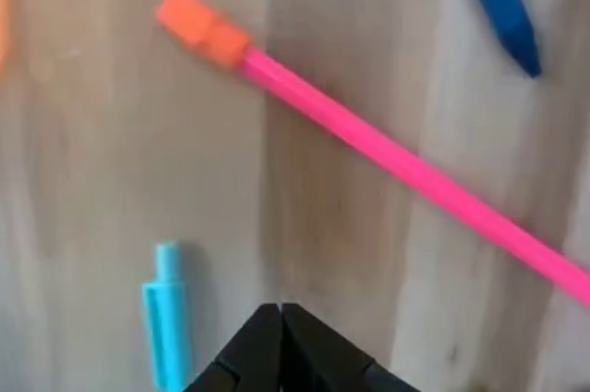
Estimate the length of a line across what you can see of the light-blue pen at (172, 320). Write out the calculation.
True size ≈ 1.3 cm
Endpoints: (148, 323), (187, 319)
Size in pixels = √((187 − 148)² + (323 − 319)²) = 39 px
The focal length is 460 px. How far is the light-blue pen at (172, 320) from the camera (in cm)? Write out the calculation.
Depth = focal length × true size ÷ size in pixels = 460 × 1.3 ÷ 39 = 15.3 cm
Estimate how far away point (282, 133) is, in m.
0.127
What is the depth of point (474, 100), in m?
0.120
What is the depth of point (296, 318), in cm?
9.5
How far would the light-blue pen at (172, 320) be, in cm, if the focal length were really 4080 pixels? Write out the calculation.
Depth = focal length × true size ÷ size in pixels = 4080 × 1.3 ÷ 39 = 136.0 cm
